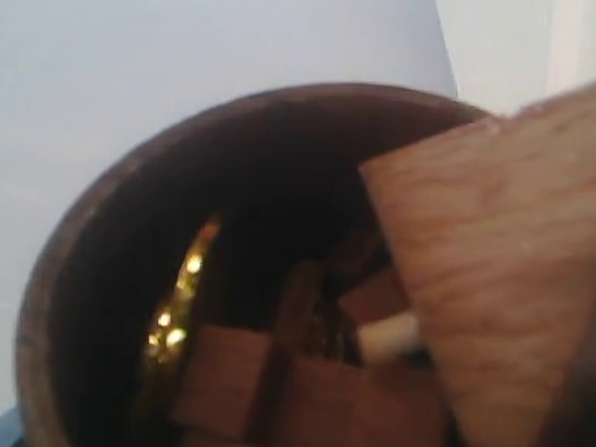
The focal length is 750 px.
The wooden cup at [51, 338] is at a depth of 8.7 cm.
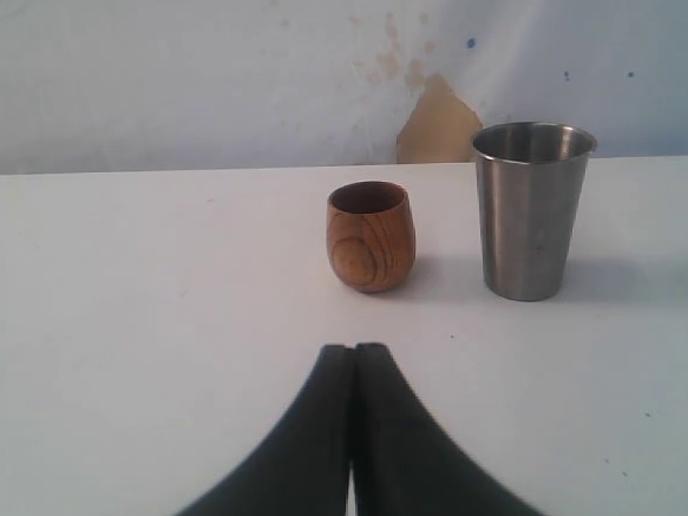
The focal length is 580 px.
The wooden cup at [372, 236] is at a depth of 42.9 cm.
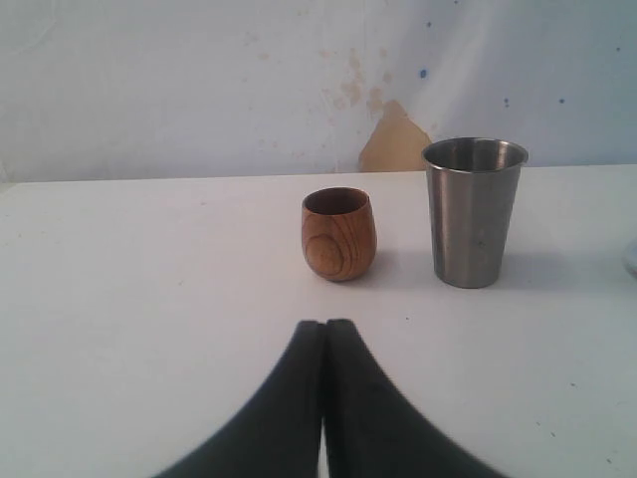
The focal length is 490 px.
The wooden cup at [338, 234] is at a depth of 44.3 cm.
